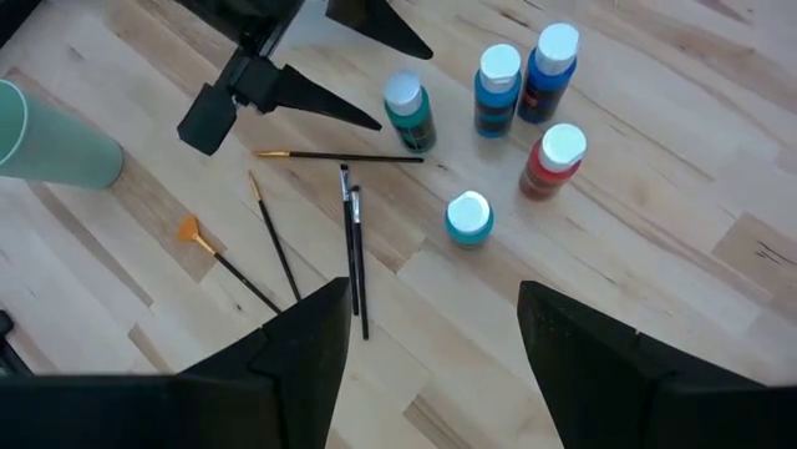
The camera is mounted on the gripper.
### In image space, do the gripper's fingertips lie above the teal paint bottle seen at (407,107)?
No.

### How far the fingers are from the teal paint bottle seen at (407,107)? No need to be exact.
~0.20 m.

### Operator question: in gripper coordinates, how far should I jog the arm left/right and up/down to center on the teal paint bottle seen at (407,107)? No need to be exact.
0.01 m left, then 0.03 m up.

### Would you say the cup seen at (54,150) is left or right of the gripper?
Left.

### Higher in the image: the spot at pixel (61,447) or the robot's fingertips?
The robot's fingertips.

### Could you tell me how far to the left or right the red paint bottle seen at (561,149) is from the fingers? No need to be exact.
0.09 m right.

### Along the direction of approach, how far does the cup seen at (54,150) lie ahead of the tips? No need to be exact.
~0.26 m.

